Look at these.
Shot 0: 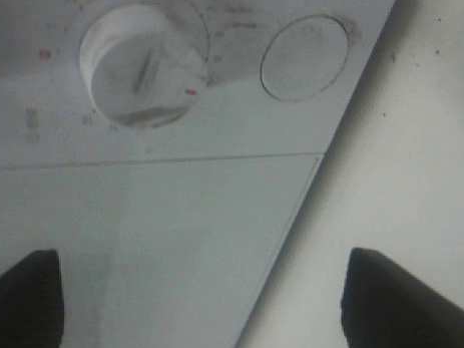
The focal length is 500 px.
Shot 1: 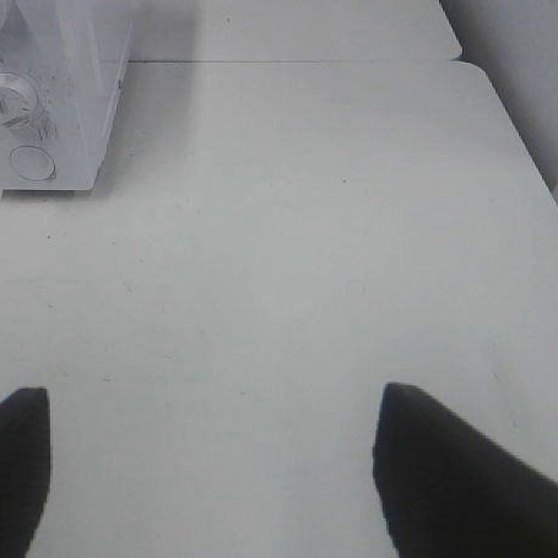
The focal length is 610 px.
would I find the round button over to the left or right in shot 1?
left
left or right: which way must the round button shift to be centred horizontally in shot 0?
left
